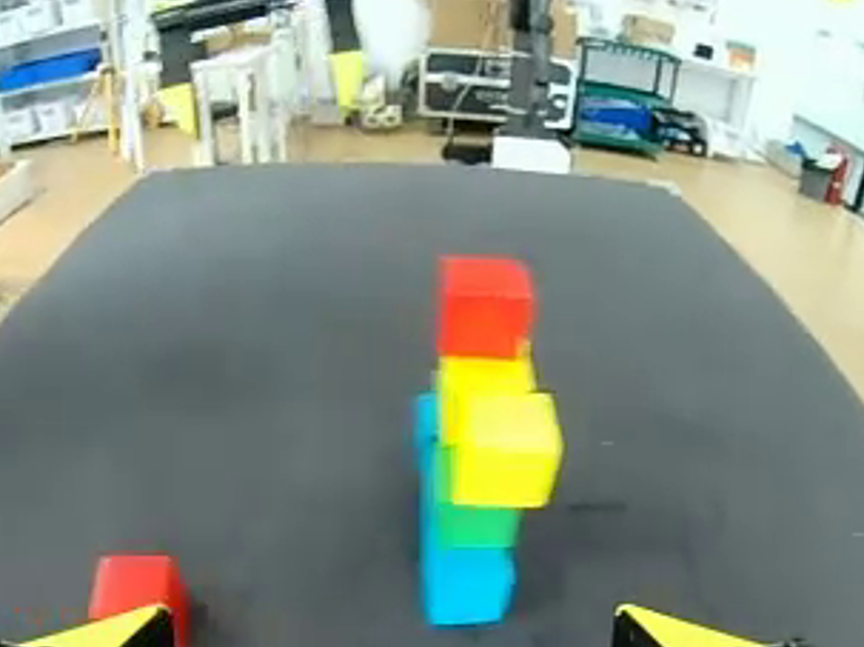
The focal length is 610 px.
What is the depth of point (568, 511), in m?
0.288
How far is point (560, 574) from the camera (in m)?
0.259
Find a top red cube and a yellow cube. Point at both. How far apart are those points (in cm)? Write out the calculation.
Top red cube: pixel (489, 297), depth ≈ 21.4 cm
Yellow cube: pixel (506, 460), depth ≈ 19.7 cm
Gap across the image ≈ 5.7 cm
Depth gap = 21.4 − 19.7 = 1.7 cm
Total distance = √(gap across the image² + depth gap²) = √(5.7² + 1.7²) = 5.9 cm
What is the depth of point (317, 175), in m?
0.653
